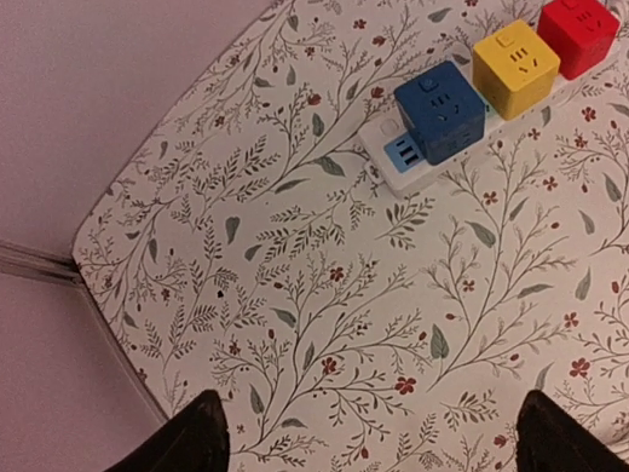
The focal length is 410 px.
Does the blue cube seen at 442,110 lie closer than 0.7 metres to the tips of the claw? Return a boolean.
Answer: True
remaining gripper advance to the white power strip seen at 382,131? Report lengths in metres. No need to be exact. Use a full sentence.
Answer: The remaining forward travel before the fingers are even with the white power strip seen at 382,131 is 0.33 metres.
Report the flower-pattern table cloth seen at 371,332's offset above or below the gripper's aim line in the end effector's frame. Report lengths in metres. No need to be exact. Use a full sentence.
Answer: The up/down offset of the flower-pattern table cloth seen at 371,332 from the tool axis, in the gripper's frame, is 0.18 metres down.
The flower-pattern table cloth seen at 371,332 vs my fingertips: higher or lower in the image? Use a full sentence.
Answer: The flower-pattern table cloth seen at 371,332 is higher in the image.
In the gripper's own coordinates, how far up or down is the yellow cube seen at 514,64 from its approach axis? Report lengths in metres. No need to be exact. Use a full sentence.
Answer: In the gripper's own frame, the vertical correction needed to align with the yellow cube seen at 514,64 is 0.06 metres up.
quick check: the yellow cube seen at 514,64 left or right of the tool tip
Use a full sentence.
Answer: For alignment with the yellow cube seen at 514,64, the direction of travel is right.
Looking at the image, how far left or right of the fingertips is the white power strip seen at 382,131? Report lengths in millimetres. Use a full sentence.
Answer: The left/right gap between the gripper fingers and the white power strip seen at 382,131 measures 11 millimetres to the right.
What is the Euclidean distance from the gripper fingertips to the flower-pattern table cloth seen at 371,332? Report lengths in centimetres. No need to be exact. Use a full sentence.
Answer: Distance from the claw tips to the flower-pattern table cloth seen at 371,332 is estimated at 29 centimetres.
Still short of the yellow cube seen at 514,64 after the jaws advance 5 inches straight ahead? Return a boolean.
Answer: True
